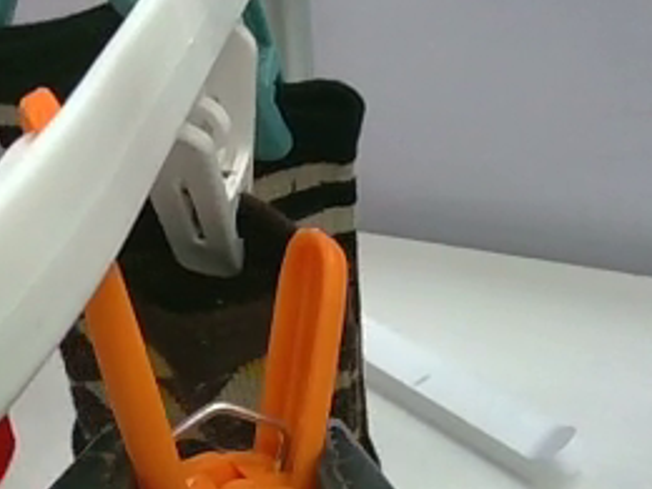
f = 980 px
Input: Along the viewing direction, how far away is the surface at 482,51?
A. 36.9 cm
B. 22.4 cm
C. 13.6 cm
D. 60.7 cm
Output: D
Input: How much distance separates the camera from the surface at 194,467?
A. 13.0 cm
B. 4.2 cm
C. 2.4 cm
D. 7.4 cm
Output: A
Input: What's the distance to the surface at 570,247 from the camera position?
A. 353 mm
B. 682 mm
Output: B
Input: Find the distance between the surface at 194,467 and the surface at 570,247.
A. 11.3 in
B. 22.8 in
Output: B
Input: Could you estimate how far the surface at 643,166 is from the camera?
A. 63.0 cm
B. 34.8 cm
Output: A
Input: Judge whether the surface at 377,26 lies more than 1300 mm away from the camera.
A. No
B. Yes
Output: A
